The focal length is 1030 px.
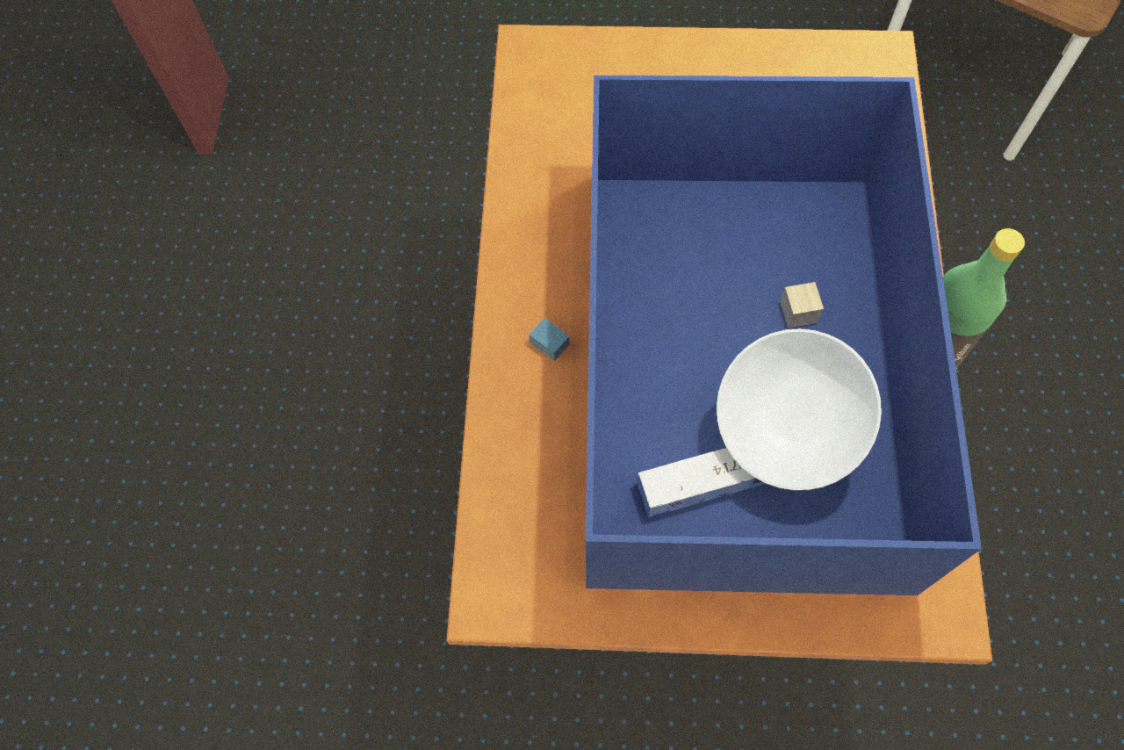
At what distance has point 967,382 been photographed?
2.329 m

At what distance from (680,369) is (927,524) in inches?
14.46

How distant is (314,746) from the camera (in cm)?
204.1

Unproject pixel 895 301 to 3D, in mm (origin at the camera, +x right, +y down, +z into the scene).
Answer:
(429, -94, 1331)

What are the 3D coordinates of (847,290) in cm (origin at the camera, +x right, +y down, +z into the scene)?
(39.1, -11.6, 141.2)

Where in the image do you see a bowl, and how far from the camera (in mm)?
(798, 409), 1274 mm

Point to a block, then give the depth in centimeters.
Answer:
(549, 339), 136.6 centimeters

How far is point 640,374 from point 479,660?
0.976 m

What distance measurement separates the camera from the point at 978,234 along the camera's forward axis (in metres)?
2.485

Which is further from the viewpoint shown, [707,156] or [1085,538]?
[1085,538]

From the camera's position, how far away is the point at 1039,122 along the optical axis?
102.96 inches

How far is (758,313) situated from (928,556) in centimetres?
44.0

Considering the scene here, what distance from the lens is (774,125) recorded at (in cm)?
137.0

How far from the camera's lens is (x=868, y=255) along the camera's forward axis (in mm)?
1434

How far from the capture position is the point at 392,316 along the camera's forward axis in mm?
2429

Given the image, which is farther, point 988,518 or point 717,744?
point 988,518

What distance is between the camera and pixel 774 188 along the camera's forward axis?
1.482 metres

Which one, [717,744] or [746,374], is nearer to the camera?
[746,374]

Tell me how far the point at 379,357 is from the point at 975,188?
150.5 centimetres
